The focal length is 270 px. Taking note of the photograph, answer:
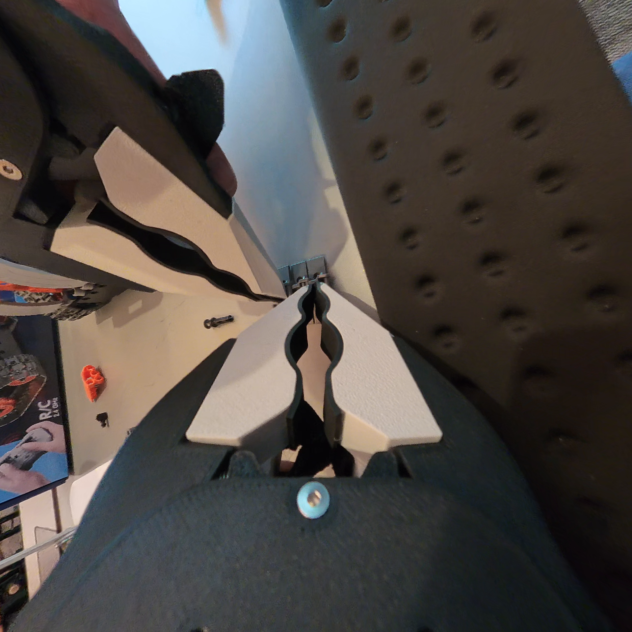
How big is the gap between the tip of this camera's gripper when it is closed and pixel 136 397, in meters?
0.23

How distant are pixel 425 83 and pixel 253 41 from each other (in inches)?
5.72

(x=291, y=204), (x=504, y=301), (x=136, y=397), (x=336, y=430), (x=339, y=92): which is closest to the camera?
(x=336, y=430)

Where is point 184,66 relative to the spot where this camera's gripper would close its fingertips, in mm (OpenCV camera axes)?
(-107, -188, 64)

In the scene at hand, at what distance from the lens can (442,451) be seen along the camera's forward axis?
0.199 ft

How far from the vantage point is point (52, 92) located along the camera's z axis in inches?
2.77

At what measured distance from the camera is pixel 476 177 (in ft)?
0.33

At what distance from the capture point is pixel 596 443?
0.09 meters

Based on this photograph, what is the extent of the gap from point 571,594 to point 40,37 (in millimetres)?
153

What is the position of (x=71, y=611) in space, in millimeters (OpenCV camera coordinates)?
(-35, 42, 38)

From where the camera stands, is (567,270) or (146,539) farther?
(567,270)

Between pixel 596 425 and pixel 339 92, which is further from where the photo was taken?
pixel 339 92

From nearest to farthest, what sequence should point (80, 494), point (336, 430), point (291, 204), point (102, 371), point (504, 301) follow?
point (336, 430) < point (504, 301) < point (291, 204) < point (102, 371) < point (80, 494)

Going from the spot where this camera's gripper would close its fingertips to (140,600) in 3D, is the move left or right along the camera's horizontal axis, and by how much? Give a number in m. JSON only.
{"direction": "left", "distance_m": 0.026}

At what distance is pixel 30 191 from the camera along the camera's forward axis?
3.44 inches

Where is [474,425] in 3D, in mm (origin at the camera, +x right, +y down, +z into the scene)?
(40, 27, 66)

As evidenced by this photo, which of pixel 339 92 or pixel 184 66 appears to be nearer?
pixel 339 92

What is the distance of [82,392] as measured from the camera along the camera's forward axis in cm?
31.8

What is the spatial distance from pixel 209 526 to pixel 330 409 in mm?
36

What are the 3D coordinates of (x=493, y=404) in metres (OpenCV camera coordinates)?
(0.066, 0.033, 0.099)

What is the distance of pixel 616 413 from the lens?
3.28 inches

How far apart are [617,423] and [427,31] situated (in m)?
0.16

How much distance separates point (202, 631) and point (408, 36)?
0.612 feet

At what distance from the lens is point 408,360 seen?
86 mm

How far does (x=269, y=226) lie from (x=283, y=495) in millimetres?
159

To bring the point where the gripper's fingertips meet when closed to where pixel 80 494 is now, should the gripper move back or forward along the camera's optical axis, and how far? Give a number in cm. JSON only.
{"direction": "forward", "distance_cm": 16.3}

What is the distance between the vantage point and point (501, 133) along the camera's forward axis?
0.320 feet
